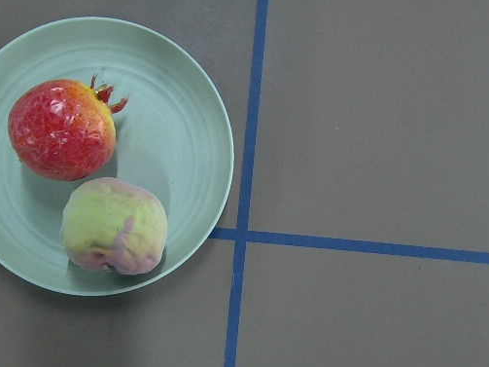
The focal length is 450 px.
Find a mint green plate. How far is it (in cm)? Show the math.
Pixel: (173, 152)
Opposite edges: (91, 18), (91, 295)
Size in the image = 295 - 18 = 277 px
Actual size ~ 23.0 cm
Depth = focal length * actual size / size in the image = 450 * 23.0 / 277 = 37.4 cm
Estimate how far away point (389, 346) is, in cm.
39.6
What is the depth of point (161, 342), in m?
0.384
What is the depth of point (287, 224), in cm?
39.7
